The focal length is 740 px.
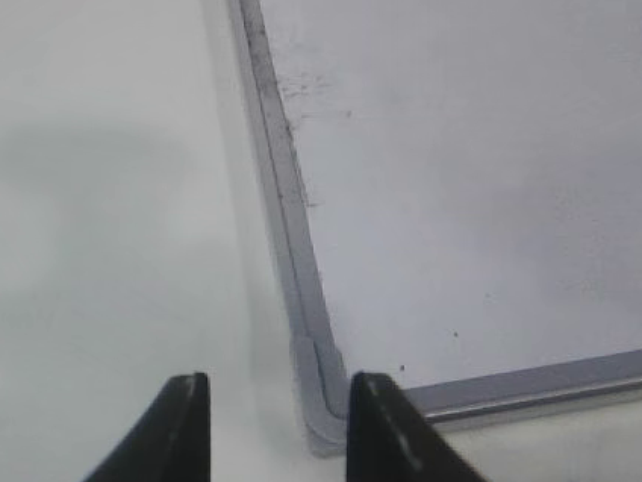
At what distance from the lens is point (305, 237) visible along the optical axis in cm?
35.2

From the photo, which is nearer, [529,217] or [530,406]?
[530,406]

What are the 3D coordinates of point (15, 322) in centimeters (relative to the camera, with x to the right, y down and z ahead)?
(-14.0, 3.7, 33.3)

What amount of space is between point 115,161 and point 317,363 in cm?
15.1

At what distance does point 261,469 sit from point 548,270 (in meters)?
0.15

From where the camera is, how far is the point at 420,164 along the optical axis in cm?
37.1

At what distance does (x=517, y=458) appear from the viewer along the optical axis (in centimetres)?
30.5

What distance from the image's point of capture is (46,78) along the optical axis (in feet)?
1.33

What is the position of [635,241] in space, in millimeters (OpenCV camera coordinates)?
(140, 0, 349)

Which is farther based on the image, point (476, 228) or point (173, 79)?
point (173, 79)

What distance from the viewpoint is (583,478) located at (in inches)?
11.86

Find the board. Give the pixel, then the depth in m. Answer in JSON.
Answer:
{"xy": [507, 165], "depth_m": 0.370}

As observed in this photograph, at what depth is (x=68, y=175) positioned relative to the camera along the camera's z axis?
37.3 cm

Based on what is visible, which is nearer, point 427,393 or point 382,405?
point 382,405

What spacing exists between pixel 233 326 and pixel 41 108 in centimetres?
17.0

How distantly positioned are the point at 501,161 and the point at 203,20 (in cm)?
18.6

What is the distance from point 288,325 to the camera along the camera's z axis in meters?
0.33

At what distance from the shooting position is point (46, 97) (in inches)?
15.71
